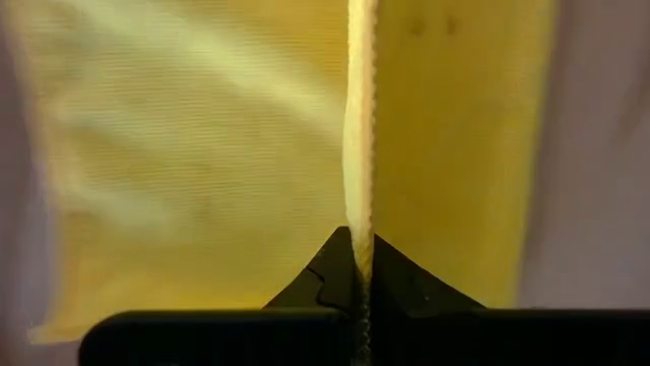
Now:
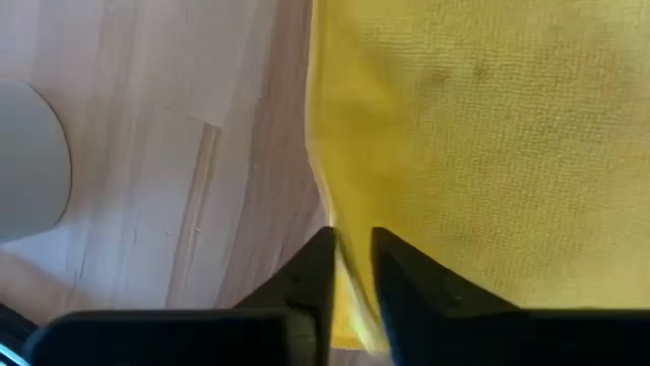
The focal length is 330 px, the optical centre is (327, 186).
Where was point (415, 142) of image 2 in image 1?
[113, 95]
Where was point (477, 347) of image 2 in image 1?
on the gripper
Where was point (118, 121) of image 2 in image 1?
out of view
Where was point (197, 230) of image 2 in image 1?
out of view
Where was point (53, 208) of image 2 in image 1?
out of view
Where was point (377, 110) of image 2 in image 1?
[58, 58]
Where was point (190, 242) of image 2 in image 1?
out of view
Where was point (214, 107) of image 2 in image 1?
out of view
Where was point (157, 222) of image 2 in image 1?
out of view
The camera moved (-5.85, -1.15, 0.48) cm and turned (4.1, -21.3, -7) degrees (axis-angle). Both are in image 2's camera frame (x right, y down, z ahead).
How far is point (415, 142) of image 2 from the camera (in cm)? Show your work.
Same point in image 1: (113, 95)
Lens distortion: small
With the camera's turn undone = (113, 95) rotated by (-4.1, 21.3, 7) degrees = (270, 116)
Parallax in x = 270 - 415 = -145 px
Pixels from centre = 270 - 327 = -57 px
Depth = (focal length × move right - pixels from centre × move ahead) / parallax = (330 × (-5.85) - (-57) × 0.48) / (-145) = (-1930.5 - (-27.36)) / (-145) = -1903.14 / (-145) = 13.1 cm
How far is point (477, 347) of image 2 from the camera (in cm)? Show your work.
Same point in image 1: it moves with the camera, so can't triangulate
Estimated depth ≈ 4.6 cm
